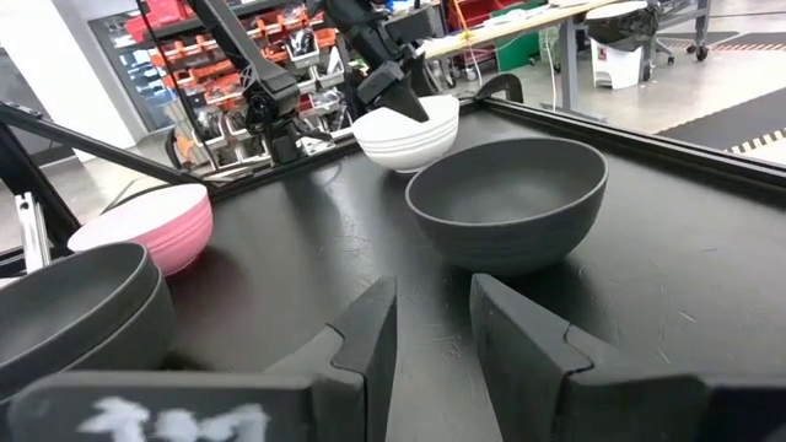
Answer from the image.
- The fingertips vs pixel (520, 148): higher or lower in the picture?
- lower
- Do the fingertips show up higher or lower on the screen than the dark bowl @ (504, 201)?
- lower
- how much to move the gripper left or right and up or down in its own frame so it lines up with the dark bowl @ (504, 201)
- 0.090 m to the right; 0.055 m down
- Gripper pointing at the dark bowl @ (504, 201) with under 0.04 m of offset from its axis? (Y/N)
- N
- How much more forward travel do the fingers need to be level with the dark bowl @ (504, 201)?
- approx. 0.253 m
